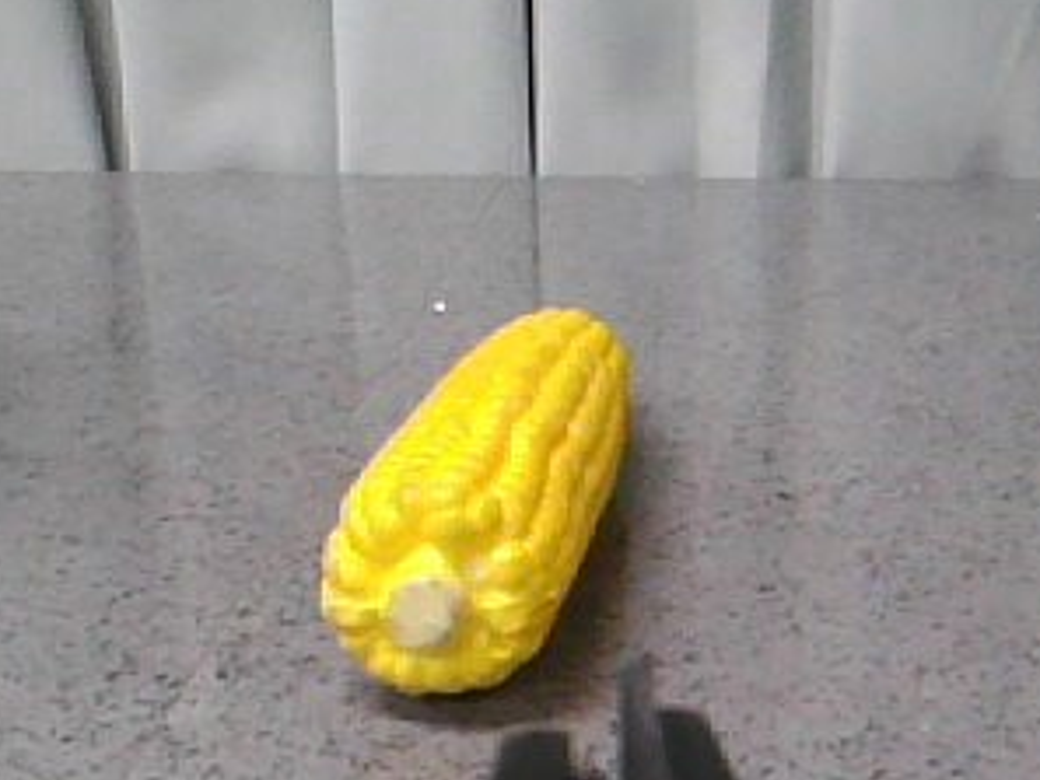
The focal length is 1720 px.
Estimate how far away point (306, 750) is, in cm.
32.9
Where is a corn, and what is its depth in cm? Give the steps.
Position in the image: (460, 543)
Edges: (383, 451), (587, 544)
Size in the image = sqrt((587 - 383)^2 + (544 - 451)^2) = 224 px
Actual size ≈ 4.5 cm
Distance = focal length * actual size / size in the image = 1720 * 4.5 / 224 = 34.6 cm
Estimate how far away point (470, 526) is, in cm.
32.1
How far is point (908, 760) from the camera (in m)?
0.321
